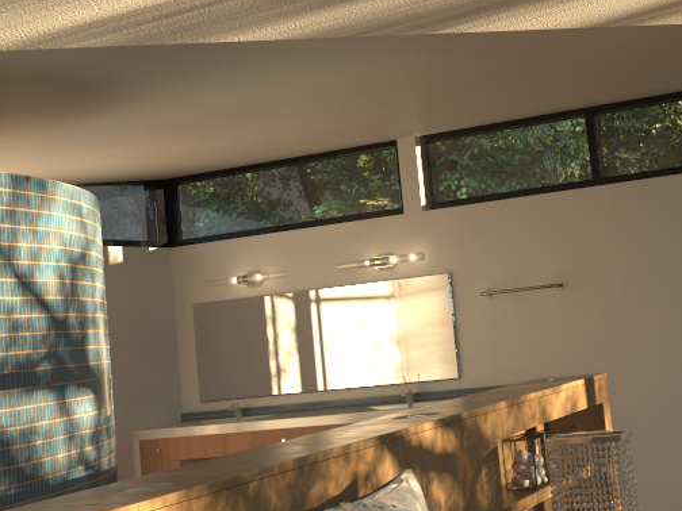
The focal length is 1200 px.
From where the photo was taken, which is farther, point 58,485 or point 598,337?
point 598,337

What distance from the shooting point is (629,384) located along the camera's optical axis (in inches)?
277

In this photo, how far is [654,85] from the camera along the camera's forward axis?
20.6 feet

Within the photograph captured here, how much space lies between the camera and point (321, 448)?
287 centimetres

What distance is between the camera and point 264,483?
8.42 feet

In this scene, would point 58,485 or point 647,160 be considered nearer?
point 58,485

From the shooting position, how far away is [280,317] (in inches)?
322

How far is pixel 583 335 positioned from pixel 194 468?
188 inches

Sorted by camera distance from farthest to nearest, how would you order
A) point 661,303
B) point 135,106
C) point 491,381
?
point 491,381, point 661,303, point 135,106

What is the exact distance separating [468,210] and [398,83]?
3084 mm

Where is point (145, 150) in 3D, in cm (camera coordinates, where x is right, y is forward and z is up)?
(-96, 612, 53)

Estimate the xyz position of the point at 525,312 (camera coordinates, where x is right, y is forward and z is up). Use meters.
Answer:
(1.14, 7.36, -0.36)

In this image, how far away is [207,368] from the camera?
8465 mm

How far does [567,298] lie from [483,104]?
5.57ft

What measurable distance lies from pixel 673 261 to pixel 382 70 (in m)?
3.40

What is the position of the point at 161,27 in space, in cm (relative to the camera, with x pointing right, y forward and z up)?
(-42, 291, 54)

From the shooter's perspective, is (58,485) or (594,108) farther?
(594,108)

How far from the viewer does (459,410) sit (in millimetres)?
3588

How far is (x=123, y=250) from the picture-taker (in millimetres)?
8230

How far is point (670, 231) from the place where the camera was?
22.7ft

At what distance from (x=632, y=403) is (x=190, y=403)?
10.3 ft

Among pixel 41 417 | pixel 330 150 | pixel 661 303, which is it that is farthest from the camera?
pixel 330 150

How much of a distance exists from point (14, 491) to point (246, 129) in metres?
2.84
